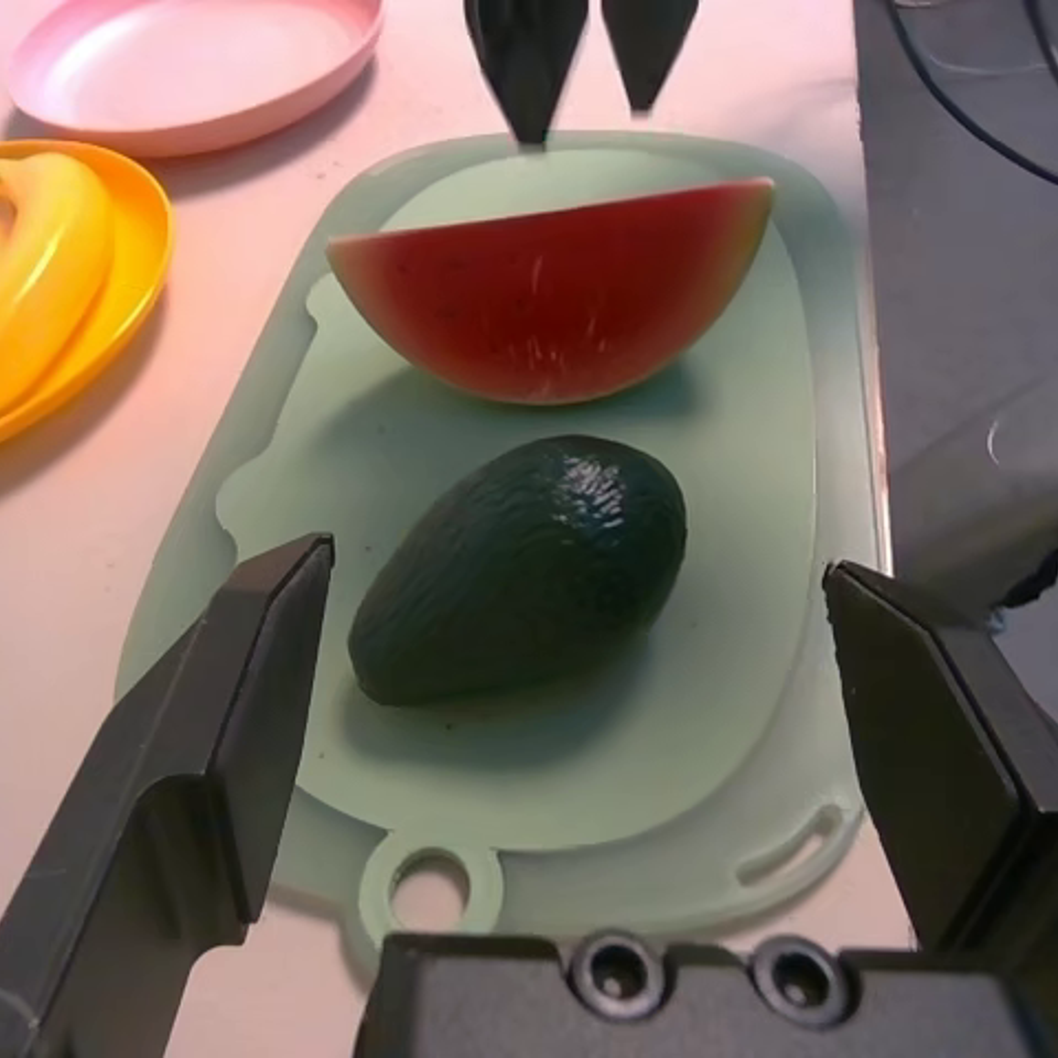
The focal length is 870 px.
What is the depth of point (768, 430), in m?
0.277
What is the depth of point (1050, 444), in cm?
37.9
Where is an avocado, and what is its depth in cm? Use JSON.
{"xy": [543, 560], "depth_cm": 19.2}
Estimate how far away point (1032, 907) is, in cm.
8.1
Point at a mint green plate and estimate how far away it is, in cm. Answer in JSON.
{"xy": [666, 792], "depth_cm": 20.8}
